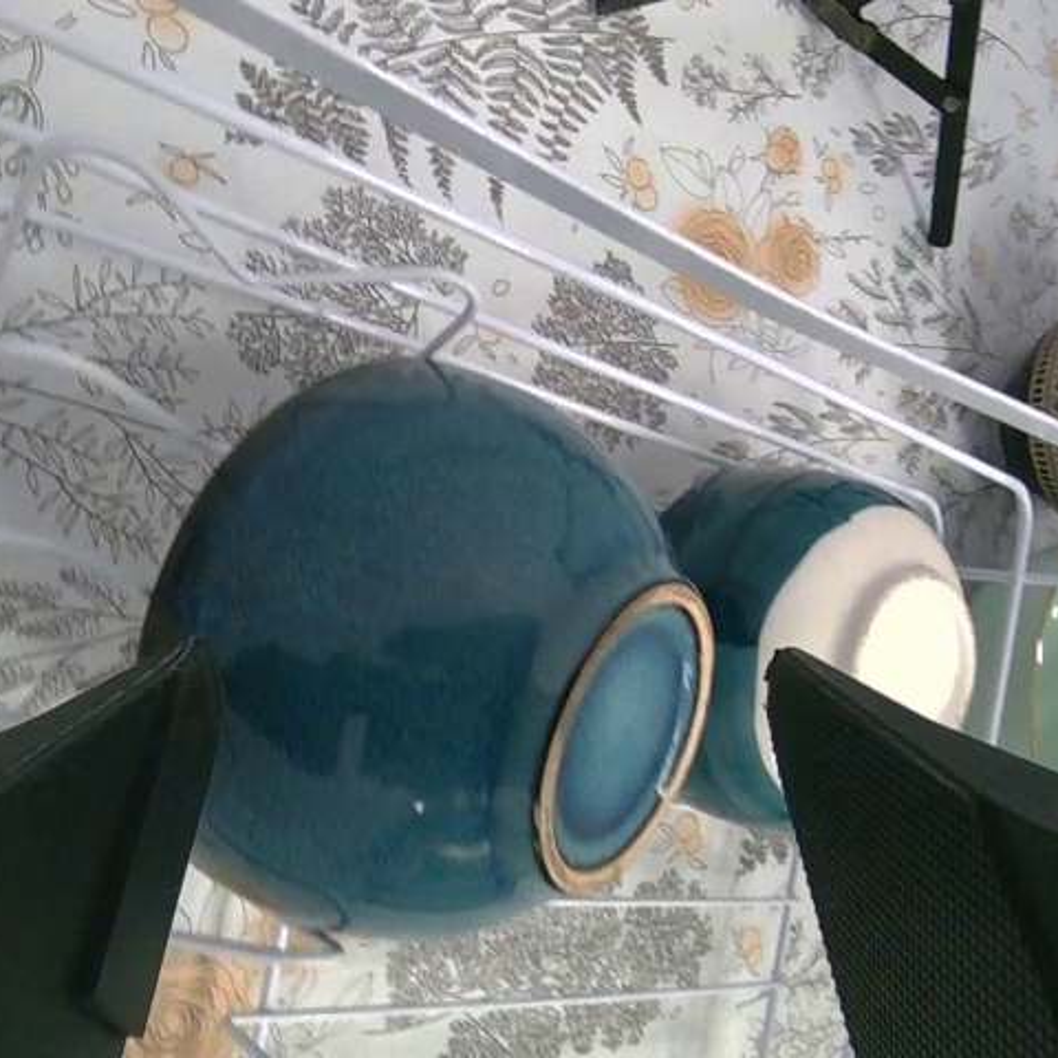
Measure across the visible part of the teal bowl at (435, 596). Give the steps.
Real size ≈ 10.4 cm
Edges: (362, 365), (493, 921)
Size in the image = √((493 − 362)² + (921 − 365)²) = 571 px
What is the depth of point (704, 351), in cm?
33.4
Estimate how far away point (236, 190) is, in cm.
24.5
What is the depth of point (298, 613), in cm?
15.2
